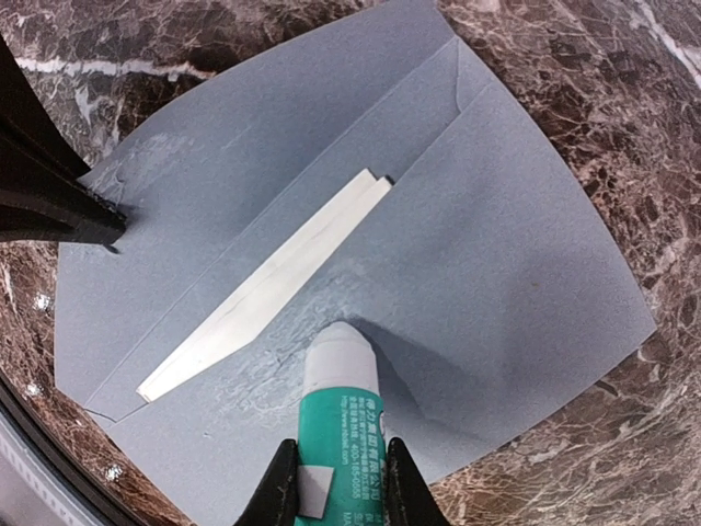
What distance is the spot at column 520, row 448 from the camera at? 110 millimeters.
Taking depth into account, what's the distance between the spot at column 520, row 448 and the spot at column 292, row 221? 109 millimeters.
Find the distance between the spot at column 436, row 254 and the camera. 102 millimeters.
Along the viewing direction, how far away is the spot at column 303, row 468? 78 millimeters.
Depth reading at the spot at column 423, row 55? 92 millimeters.
Compute the depth of the spot at column 318, row 115 in camera coordinates. 101 millimeters.
